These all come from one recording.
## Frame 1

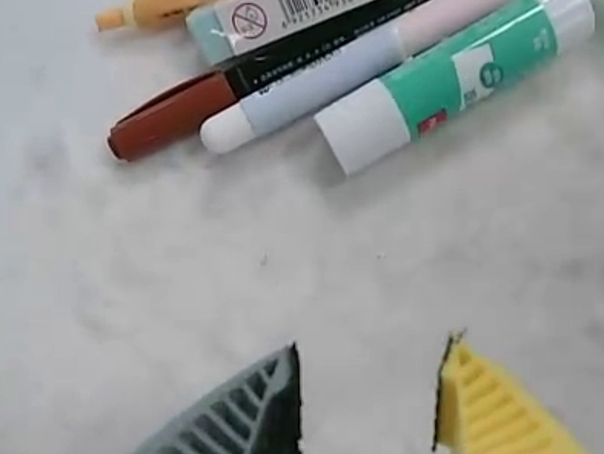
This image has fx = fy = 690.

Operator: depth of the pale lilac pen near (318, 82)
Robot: 21.4 cm or so.
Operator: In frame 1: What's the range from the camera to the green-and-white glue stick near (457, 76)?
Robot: The camera is 19.6 cm from the green-and-white glue stick near (457, 76).
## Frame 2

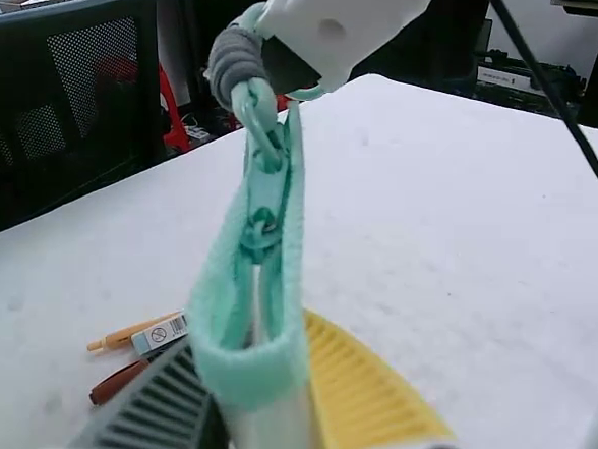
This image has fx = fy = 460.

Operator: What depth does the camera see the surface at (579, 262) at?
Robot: 37.6 cm or so.
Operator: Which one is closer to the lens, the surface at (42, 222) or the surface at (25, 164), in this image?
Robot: The surface at (42, 222) is closer.
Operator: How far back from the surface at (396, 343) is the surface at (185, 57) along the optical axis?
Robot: Around 175.8 cm, I think.
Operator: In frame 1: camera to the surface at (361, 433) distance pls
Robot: About 19.0 cm.
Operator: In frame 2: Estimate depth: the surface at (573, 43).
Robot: Roughly 220.0 cm.
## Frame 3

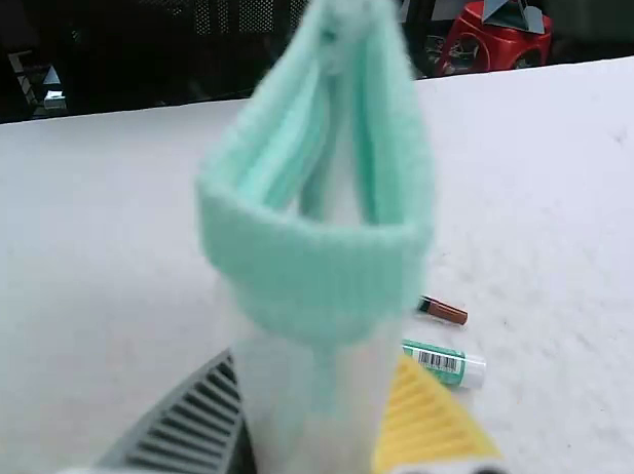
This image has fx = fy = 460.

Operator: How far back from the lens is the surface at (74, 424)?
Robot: Depth: 24.3 cm.
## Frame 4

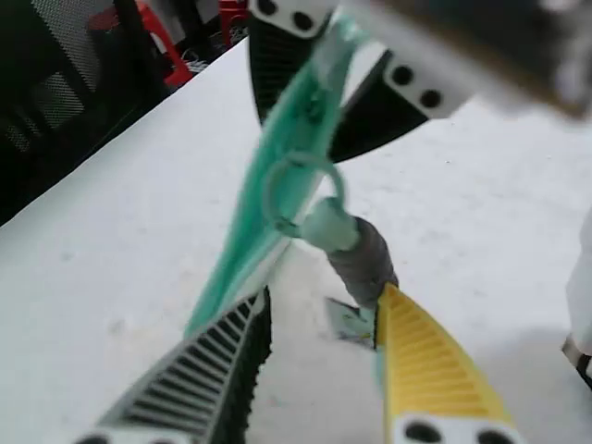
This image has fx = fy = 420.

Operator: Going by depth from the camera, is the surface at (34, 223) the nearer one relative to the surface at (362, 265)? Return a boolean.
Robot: false
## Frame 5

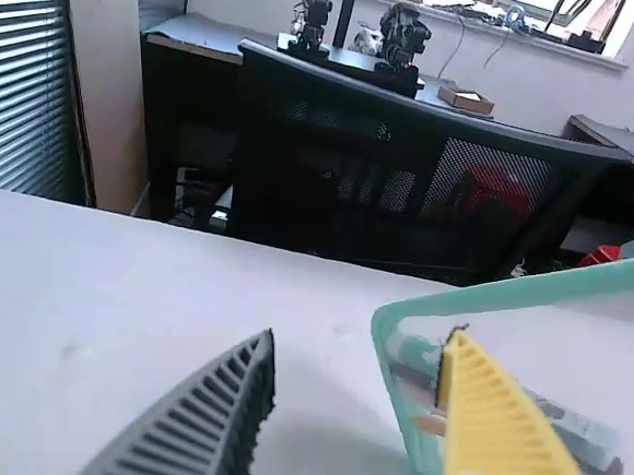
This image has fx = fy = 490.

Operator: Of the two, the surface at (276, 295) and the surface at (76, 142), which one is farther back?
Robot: The surface at (76, 142).
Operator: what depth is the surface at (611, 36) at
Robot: The depth is 200.8 cm.
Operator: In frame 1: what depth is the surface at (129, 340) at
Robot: 21.1 cm, roughly.
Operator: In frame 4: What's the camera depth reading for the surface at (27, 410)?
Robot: Somewhere near 29.7 cm.
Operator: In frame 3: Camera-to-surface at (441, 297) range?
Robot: 31.9 cm or so.
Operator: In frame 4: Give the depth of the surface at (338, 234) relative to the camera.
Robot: Roughly 9.9 cm from the viewpoint.
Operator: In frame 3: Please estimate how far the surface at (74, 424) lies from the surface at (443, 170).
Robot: Just about 33.8 cm.
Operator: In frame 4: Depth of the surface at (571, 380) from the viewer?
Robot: Its depth is about 22.4 cm.
